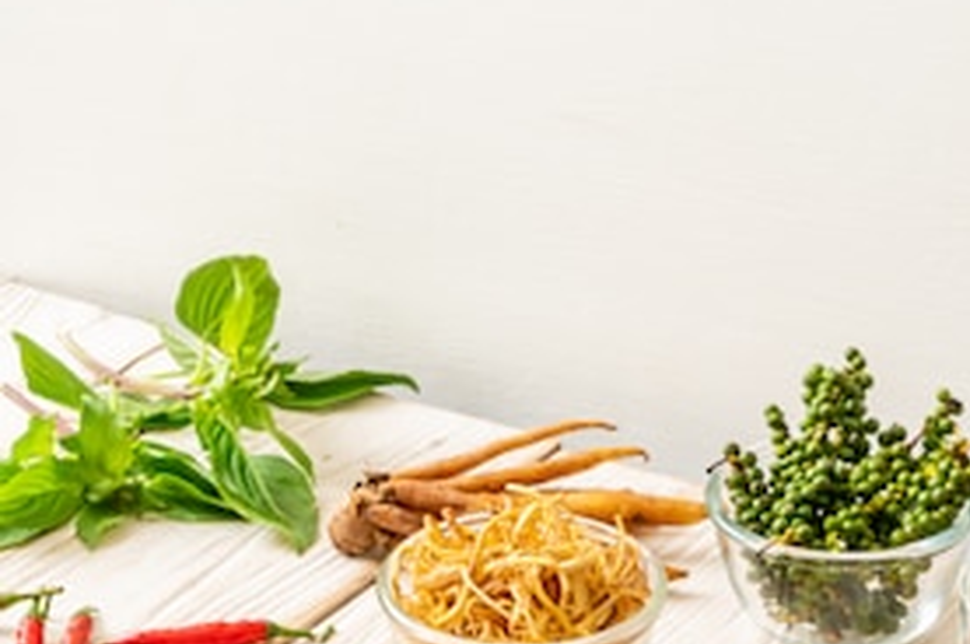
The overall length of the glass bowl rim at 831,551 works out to 0.08 m.
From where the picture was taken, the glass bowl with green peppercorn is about 1.28 m away.
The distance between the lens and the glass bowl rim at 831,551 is 1.28 m.
